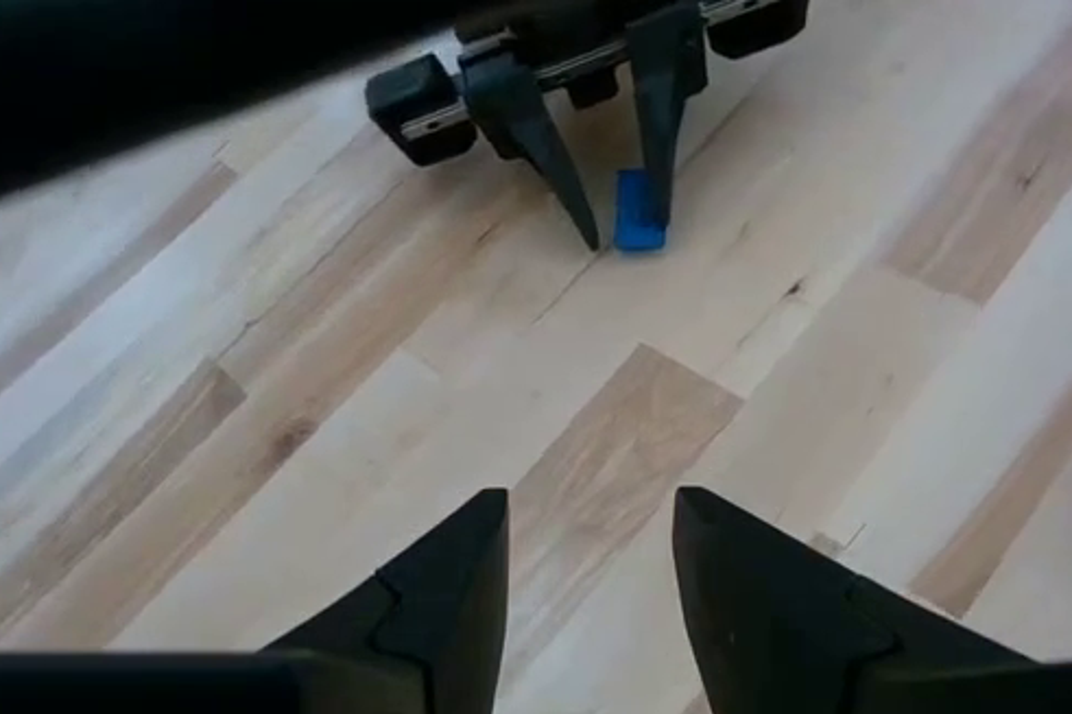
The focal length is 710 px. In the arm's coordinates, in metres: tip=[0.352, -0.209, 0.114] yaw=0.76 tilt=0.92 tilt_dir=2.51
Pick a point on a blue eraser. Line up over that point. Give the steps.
Blue eraser: pixel (640, 236)
Spot straight below the gripper: (663, 669)
Gap right in the image ~ 0.008 m, after correcting for the viewing angle (in raw pixels, the point is left of the landing spot)
Gap up in the image ~ 0.165 m
Image right, in the arm's axes = (cos(yaw), sin(yaw)) = (cos(0.76), sin(0.76)) = (0.725, 0.689)
Image up, in the arm's axes = (-sin(yaw), cos(yaw)) = (-0.689, 0.725)
Move = gap right * image right + gap up * image up = 0.008 * (0.725, 0.689) + 0.165 * (-0.689, 0.725) = (-0.108, 0.125) m
New position = tip + move = (0.352, -0.209) + (-0.108, 0.125) = (0.244, -0.084) m
Length of the move = sqrt((-0.108)**2 + 0.125**2) = 0.165 m
Already lined up (within 0.02 m)? 0.165 >= 0.02, so no
